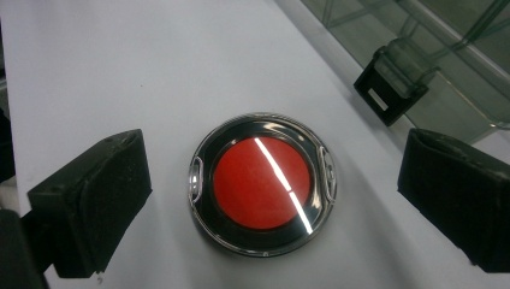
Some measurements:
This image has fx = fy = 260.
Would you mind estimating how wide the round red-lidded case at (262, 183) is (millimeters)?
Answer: Approx. 62 millimeters.
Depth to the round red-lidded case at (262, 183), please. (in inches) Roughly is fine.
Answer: Approx. 4 inches.
